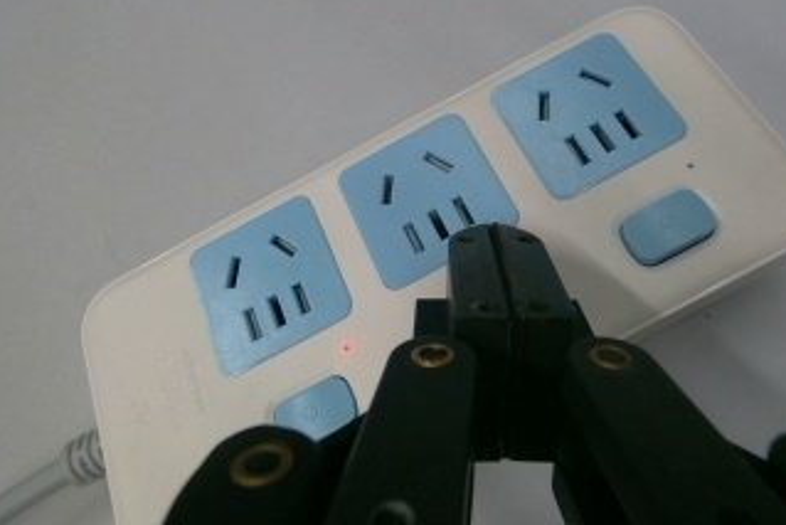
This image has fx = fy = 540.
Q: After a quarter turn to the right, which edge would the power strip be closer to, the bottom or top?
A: bottom
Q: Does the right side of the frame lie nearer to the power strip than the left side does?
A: yes
